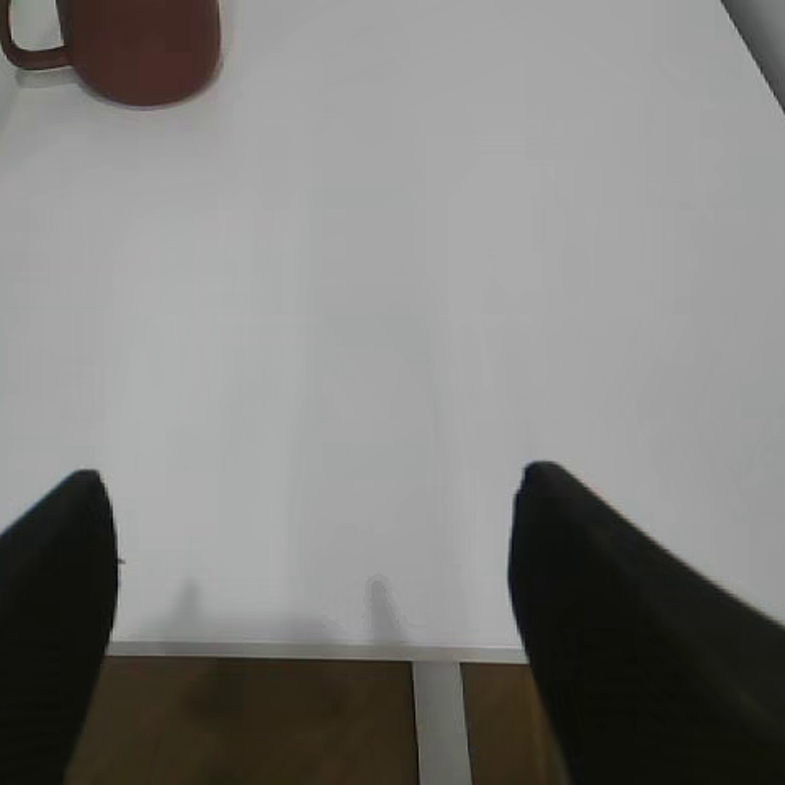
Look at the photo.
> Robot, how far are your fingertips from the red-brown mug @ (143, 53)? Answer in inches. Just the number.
13.9
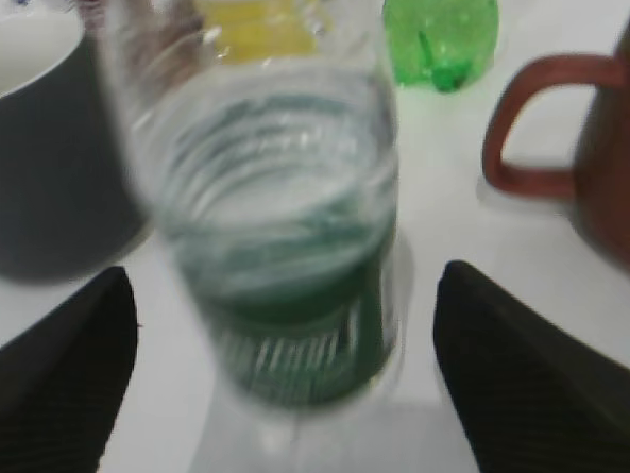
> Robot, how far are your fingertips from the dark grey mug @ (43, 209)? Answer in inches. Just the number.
4.5
